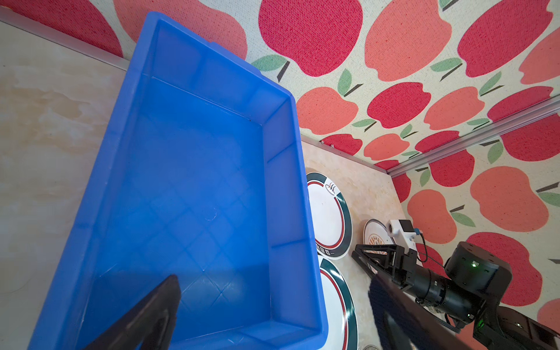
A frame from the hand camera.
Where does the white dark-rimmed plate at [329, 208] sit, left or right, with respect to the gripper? For the white dark-rimmed plate at [329, 208], it's right.
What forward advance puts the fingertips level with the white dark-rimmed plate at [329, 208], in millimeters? Still 325 millimeters.
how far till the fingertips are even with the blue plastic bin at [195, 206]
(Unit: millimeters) Estimated 163 millimeters.
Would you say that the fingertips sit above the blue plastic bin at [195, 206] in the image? No.
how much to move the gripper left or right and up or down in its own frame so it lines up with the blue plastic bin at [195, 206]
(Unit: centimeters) The sideways and vertical offset from the gripper's axis to the blue plastic bin at [195, 206] is 10.9 centimeters to the left and 7.4 centimeters down.
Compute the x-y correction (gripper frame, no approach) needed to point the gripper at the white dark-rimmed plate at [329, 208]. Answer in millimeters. Move 136 millimeters to the right and 200 millimeters down.
